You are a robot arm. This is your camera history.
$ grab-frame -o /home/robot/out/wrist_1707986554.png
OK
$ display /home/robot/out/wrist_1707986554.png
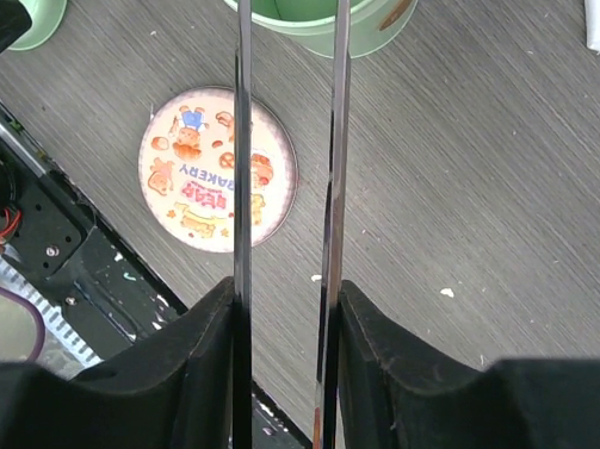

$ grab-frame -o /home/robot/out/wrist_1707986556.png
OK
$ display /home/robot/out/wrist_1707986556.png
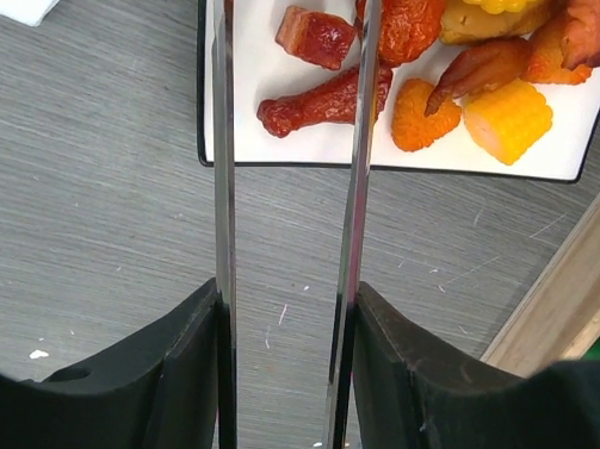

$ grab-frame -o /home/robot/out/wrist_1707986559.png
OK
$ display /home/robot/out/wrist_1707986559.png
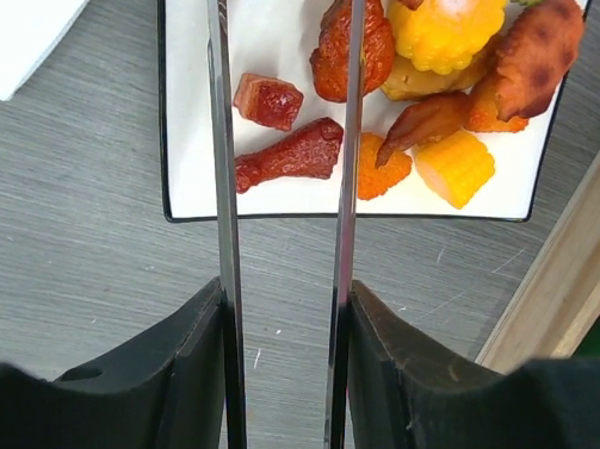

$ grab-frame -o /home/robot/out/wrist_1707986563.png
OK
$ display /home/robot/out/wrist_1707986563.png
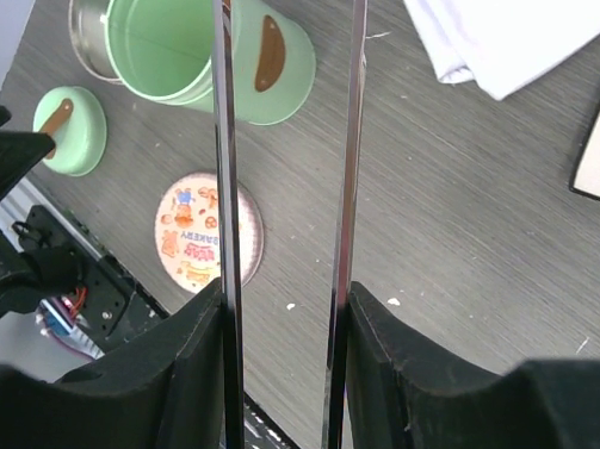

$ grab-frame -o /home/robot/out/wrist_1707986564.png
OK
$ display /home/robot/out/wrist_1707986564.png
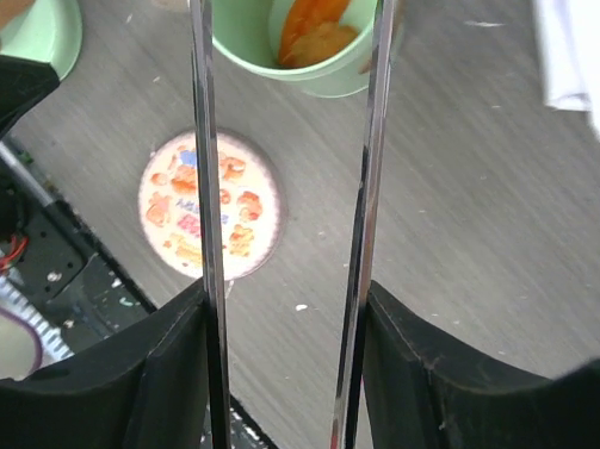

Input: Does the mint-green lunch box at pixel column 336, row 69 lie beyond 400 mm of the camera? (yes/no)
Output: no
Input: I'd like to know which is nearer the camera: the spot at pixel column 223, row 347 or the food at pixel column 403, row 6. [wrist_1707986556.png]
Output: the spot at pixel column 223, row 347
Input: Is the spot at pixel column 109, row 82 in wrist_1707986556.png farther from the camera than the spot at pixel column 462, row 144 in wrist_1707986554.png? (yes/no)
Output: no
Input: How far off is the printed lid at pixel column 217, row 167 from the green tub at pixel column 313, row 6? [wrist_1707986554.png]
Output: 140 mm
